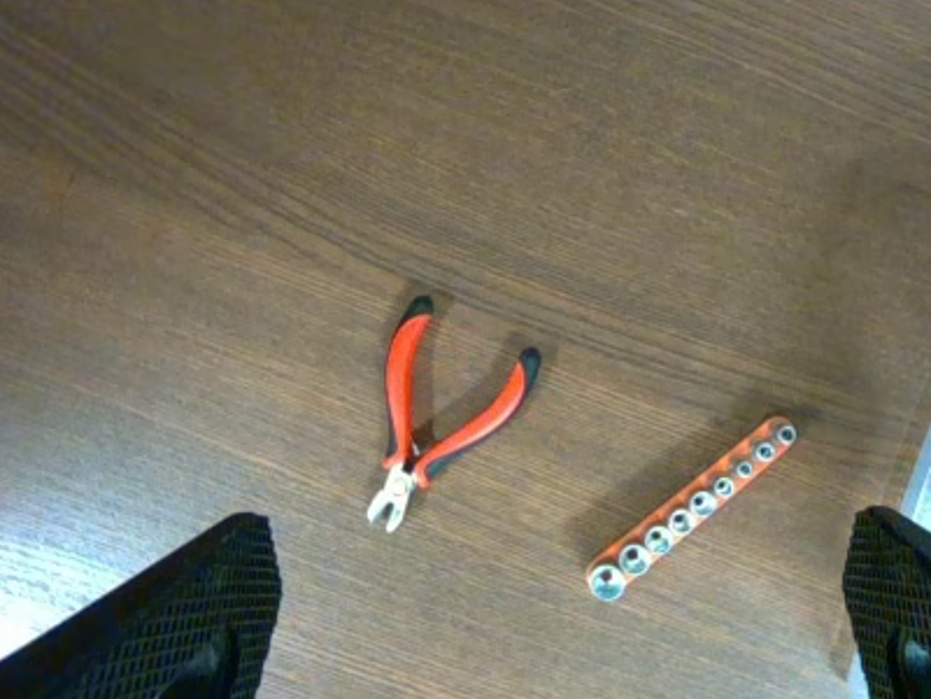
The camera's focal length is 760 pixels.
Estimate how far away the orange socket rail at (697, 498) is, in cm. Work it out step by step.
Real size: about 12.4 cm
Opposite edges: (591, 592), (787, 420)
Size in the image = sqrt((787 - 591)^2 + (592 - 420)^2) = 261 px
Distance = focal length * real size / size in the image = 760 * 12.4 / 261 = 36.1 cm
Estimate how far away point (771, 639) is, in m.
0.36
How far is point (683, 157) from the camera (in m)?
0.39
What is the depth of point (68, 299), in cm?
37.5
